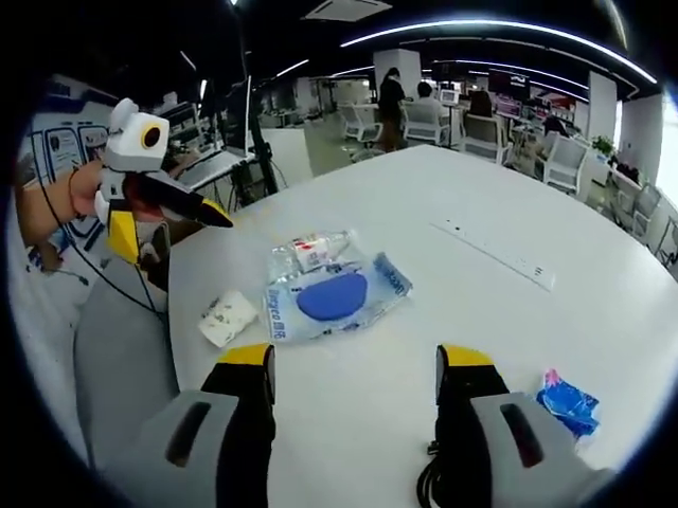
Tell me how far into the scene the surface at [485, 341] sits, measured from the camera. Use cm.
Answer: About 24.1cm from the camera.
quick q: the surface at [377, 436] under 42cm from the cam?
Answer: yes
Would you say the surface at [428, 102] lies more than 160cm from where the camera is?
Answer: yes
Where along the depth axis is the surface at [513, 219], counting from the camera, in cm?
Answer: 44.4cm or so.
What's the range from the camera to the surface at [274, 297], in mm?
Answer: 324mm or so.
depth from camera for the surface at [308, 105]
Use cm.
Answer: I'd say 471.6cm.
